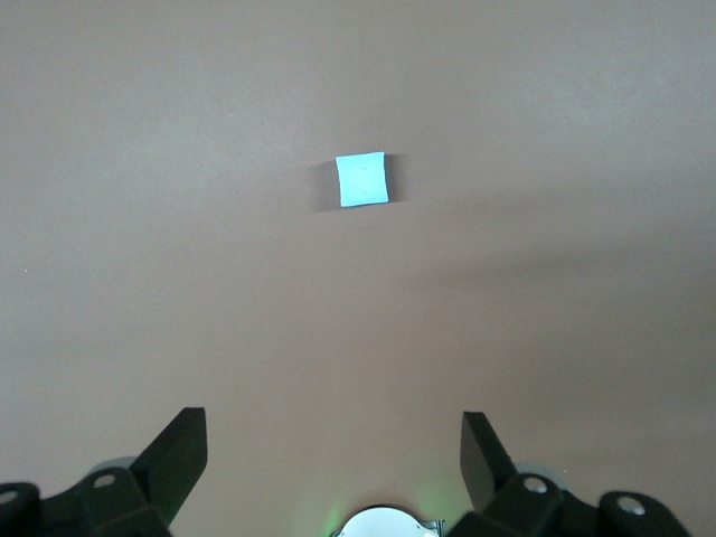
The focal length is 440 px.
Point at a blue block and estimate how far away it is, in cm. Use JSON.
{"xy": [361, 172], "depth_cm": 53.7}
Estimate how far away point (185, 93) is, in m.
0.57
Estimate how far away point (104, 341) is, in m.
0.66
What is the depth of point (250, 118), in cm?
57.7
